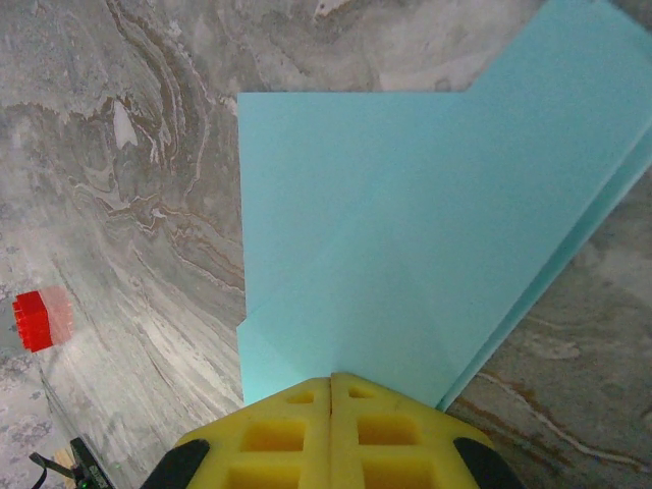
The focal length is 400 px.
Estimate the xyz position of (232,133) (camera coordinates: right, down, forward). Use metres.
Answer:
(-0.024, -0.028, 0.101)

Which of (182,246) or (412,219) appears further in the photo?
(182,246)

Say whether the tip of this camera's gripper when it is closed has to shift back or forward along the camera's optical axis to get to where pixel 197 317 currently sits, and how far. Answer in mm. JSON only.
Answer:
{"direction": "forward", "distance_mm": 51}

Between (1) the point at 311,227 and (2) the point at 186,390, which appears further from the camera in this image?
(2) the point at 186,390

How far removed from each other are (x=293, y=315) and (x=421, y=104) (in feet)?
0.20

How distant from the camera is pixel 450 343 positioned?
70 millimetres

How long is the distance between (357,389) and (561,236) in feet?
0.16

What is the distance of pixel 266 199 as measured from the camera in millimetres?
97

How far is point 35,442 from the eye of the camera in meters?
0.62

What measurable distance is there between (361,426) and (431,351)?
0.02m

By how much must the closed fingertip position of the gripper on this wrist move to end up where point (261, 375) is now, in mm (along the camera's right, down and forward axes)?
(-21, 4, 26)

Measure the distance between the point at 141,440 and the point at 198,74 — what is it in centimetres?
24.0

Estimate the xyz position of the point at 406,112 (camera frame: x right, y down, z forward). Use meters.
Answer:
(0.013, -0.022, 0.065)

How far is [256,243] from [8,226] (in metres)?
0.52

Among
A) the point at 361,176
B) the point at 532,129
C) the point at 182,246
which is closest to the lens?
the point at 532,129

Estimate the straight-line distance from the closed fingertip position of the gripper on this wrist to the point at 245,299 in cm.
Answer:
3.9

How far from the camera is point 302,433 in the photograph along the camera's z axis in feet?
0.23

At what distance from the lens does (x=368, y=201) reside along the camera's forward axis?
0.07m

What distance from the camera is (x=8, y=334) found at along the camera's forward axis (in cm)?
58.3

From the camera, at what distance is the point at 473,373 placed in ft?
0.22

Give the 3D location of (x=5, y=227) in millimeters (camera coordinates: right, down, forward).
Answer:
(-405, -22, 495)

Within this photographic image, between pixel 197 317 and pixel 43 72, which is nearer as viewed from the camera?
pixel 197 317

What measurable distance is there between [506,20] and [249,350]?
0.10 meters

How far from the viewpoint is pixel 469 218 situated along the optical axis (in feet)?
0.20

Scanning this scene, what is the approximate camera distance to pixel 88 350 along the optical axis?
30.4 centimetres

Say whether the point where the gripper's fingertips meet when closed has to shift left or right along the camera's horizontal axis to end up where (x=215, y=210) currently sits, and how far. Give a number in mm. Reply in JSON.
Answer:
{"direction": "left", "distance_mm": 34}

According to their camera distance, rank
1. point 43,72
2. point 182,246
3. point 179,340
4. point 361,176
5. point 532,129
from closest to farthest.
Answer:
point 532,129 < point 361,176 < point 182,246 < point 179,340 < point 43,72
